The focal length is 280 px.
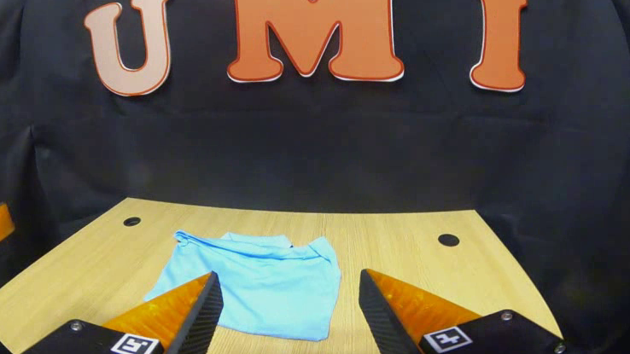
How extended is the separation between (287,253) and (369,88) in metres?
0.414

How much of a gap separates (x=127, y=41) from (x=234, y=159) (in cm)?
44.4

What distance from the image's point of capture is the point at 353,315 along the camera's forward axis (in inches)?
14.86

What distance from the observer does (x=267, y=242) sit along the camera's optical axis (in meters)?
0.580

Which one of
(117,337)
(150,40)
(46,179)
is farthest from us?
(46,179)

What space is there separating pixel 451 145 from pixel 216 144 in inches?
22.04

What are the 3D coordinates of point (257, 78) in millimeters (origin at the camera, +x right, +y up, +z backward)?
(-115, 231, -522)

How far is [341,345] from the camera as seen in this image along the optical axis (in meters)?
0.317

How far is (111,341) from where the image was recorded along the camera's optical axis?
0.059 meters

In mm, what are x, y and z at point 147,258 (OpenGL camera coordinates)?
(-354, -210, -489)

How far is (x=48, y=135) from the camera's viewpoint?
531 mm

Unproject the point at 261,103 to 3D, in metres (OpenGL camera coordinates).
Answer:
(-0.112, 0.178, -0.558)

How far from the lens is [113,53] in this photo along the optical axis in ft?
1.575

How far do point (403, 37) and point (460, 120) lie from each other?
24.2cm

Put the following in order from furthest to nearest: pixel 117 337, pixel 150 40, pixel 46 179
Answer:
1. pixel 46 179
2. pixel 150 40
3. pixel 117 337

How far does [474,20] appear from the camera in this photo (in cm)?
41.7

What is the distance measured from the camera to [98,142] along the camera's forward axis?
63.7cm

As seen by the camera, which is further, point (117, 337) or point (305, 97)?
point (305, 97)

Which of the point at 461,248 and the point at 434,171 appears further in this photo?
the point at 434,171

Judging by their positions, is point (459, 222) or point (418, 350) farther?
point (459, 222)

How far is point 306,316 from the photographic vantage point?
14.46 inches

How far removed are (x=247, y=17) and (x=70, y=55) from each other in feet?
1.810

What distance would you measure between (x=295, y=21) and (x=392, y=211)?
1.850 ft
